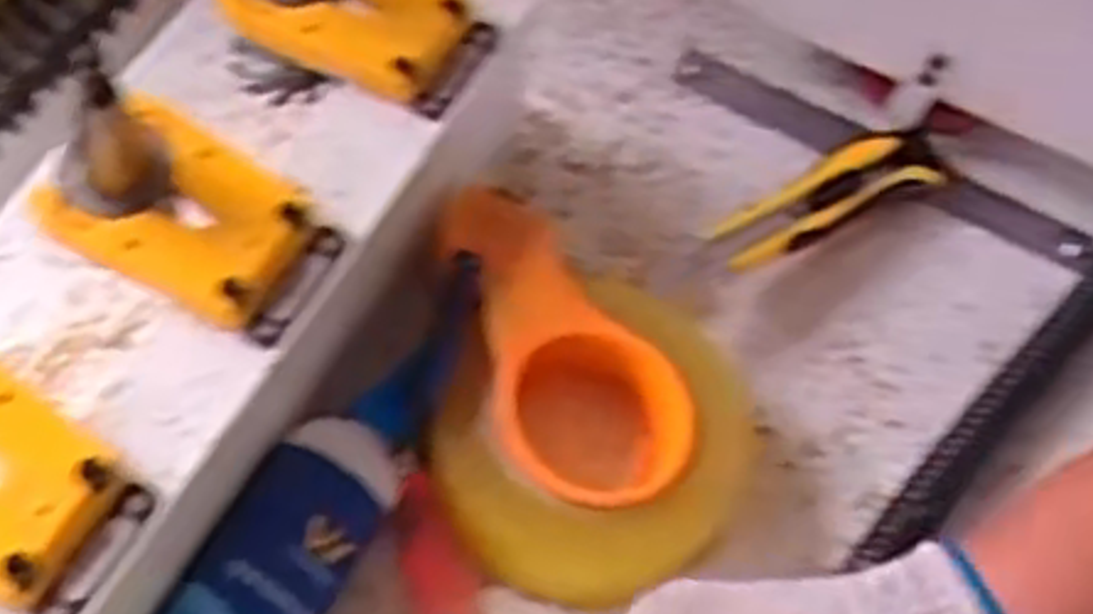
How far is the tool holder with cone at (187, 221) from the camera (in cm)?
54.7
